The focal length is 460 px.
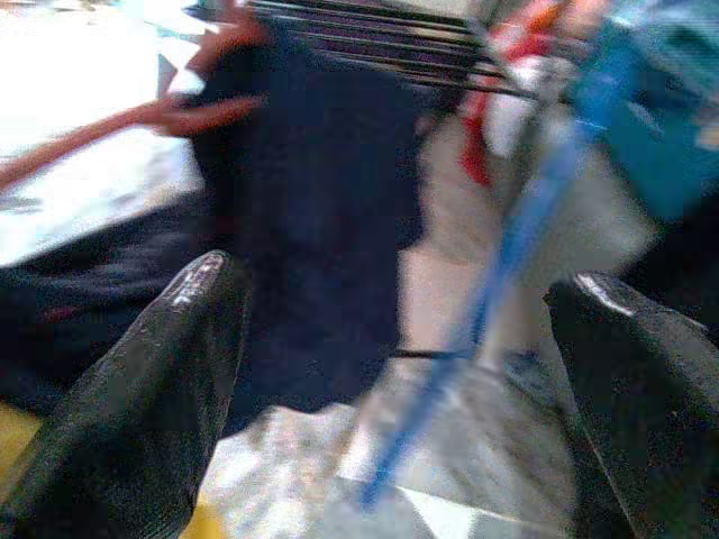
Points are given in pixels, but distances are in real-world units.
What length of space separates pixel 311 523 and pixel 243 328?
0.769 meters

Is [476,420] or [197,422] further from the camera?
[476,420]

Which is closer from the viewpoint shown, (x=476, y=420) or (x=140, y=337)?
(x=140, y=337)

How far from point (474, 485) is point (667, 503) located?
0.855 metres

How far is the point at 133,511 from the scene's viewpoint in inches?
2.38

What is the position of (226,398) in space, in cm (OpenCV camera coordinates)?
(-2.5, 2.5, 8.6)

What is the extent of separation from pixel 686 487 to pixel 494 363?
39.14 inches

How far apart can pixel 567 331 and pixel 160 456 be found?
78 millimetres

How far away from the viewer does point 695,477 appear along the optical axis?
0.202 feet

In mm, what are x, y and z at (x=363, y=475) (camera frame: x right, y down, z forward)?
(5, 371, 806)

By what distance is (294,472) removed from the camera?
791 mm

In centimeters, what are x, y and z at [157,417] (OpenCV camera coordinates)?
(-2.7, 2.1, 6.2)

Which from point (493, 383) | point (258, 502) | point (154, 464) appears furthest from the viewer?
point (493, 383)

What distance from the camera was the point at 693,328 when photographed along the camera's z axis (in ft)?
0.235

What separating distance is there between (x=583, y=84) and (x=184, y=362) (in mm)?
1064

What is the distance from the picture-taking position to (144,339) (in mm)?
66

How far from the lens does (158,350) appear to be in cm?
6.4

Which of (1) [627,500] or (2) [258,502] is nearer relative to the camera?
(1) [627,500]

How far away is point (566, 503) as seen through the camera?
823 mm

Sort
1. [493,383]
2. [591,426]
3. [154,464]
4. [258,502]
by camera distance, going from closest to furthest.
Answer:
[154,464], [591,426], [258,502], [493,383]

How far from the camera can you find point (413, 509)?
78.1 centimetres

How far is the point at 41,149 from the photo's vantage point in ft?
0.527

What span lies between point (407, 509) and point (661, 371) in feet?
2.690
